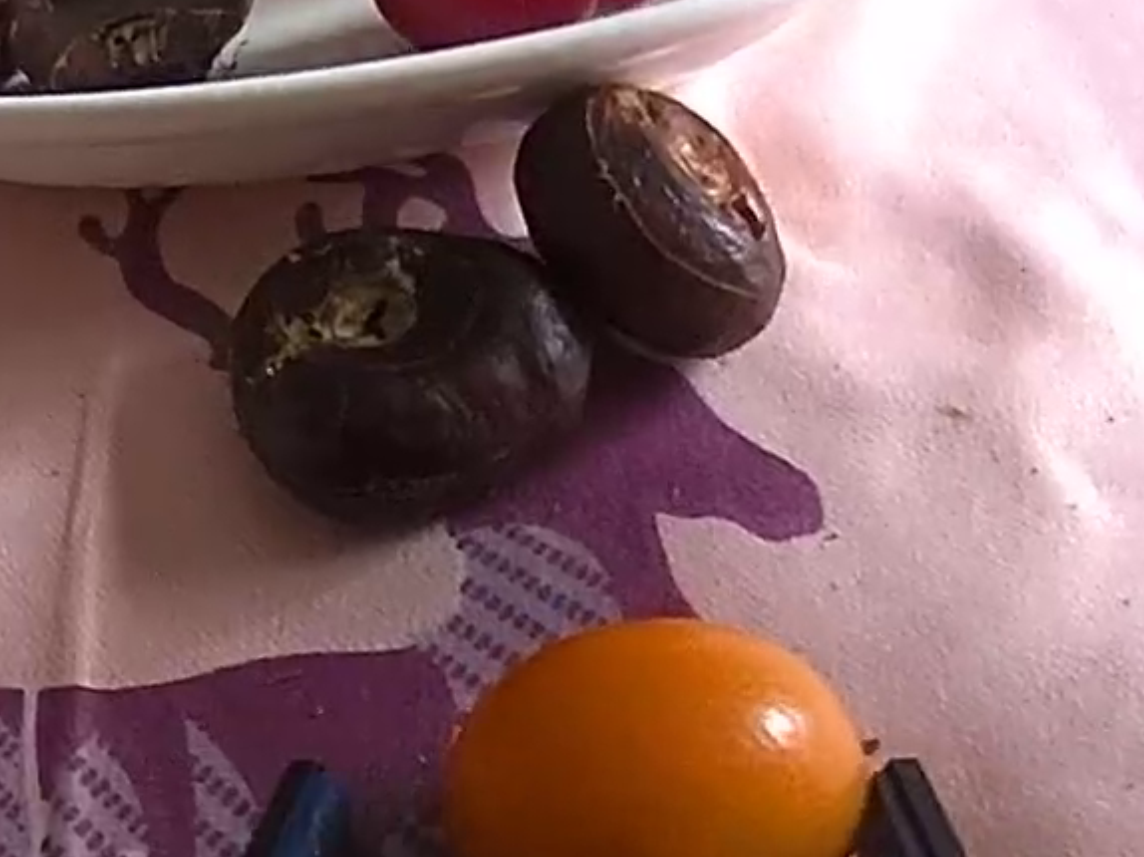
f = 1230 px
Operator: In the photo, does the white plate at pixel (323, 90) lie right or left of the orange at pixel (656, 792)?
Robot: Left
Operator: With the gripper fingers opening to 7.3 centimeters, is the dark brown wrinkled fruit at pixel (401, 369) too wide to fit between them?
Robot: No
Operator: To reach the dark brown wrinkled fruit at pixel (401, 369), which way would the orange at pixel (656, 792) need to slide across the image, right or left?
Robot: Left
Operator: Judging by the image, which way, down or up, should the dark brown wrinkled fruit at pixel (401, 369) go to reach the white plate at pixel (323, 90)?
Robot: Up
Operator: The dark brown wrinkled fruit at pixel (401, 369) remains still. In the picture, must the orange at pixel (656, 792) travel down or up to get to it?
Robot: Up
